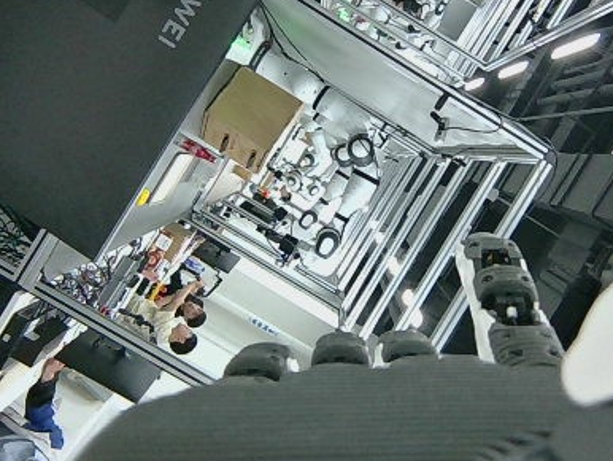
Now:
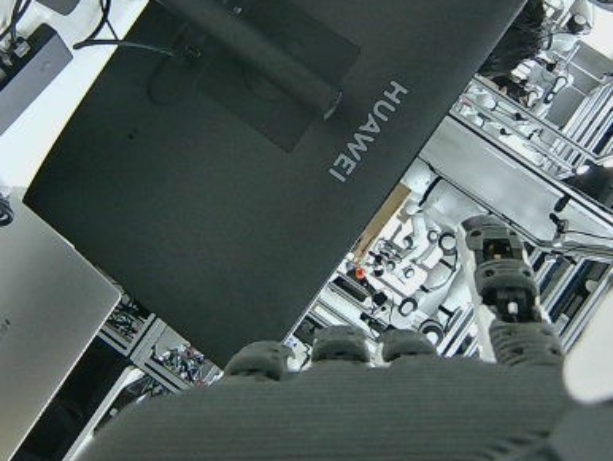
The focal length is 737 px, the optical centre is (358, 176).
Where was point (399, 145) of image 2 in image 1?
[226, 8]
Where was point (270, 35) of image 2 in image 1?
out of view
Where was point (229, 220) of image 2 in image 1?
[60, 93]
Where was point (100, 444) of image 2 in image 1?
on the gripper
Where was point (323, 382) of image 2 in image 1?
on the gripper
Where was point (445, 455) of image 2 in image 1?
on the gripper
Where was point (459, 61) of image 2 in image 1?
out of view
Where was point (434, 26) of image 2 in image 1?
out of view
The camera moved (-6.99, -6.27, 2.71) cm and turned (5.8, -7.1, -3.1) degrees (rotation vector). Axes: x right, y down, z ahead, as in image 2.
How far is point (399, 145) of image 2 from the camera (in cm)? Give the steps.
Match in image 1: (226, 8)
Lens distortion: small
Without the rotation = (226, 8) rotated by (-5.8, 7.1, 3.1) degrees = (327, 83)
Shift in x = 327 - 399 = -72 px
Pixels from centre = 327 - 358 = -31 px
Depth = (focal length · move right - pixels from centre · move ahead) / shift = (737 · (-6.99) - (-31) · 2.71) / (-72) = (-5151.63 - (-84.01)) / (-72) = -5067.62 / (-72) = 70.4 cm
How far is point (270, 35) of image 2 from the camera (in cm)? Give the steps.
Match in image 1: out of view, so can't triangulate
Depth by eye ≈ 73.5 cm
